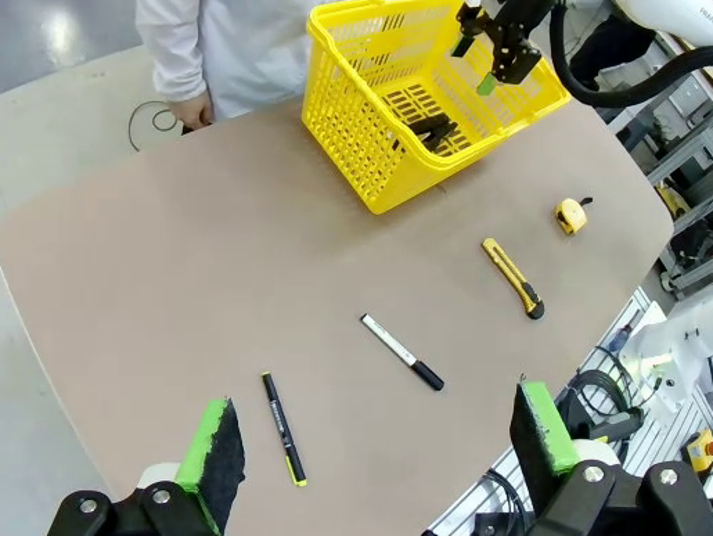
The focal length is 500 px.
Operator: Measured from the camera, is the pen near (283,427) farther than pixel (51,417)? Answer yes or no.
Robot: no
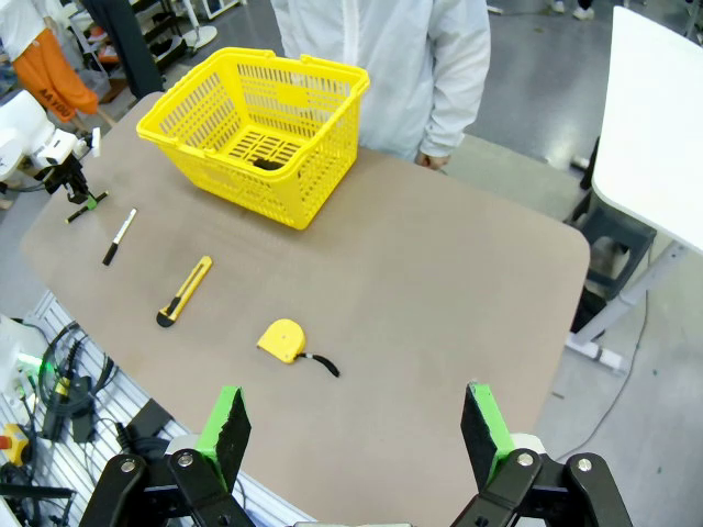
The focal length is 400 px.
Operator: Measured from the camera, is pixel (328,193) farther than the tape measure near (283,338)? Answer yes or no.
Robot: yes
